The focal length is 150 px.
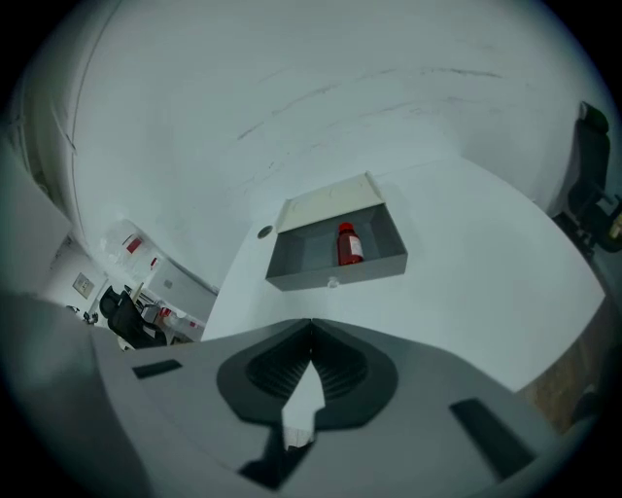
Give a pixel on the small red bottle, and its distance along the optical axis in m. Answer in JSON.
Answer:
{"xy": [349, 243], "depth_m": 0.240}

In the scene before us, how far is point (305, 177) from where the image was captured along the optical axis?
47.2 centimetres

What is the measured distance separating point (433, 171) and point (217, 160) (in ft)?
2.37

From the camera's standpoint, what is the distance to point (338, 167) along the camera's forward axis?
440mm

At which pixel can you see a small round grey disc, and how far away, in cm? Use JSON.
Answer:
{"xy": [264, 231], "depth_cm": 51.6}

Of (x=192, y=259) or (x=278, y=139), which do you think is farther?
(x=192, y=259)

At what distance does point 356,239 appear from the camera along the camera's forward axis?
0.25m

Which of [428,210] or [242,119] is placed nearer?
[428,210]

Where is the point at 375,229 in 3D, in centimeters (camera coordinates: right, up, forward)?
(12.8, 3.8, 27.6)

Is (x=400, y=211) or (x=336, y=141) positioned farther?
(x=336, y=141)

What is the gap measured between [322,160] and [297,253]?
1.025 ft

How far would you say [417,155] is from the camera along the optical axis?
371mm

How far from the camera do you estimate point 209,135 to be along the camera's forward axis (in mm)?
364

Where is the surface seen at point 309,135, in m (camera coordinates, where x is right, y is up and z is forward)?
(-0.005, 0.335, 0.375)

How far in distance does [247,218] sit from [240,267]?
0.902 ft

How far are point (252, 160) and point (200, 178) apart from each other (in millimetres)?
249

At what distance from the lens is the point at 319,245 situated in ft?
1.08

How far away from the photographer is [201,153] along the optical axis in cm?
40.5

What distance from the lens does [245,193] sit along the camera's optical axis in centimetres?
52.4

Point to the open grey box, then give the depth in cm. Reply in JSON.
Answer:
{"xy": [330, 274], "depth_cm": 22.2}
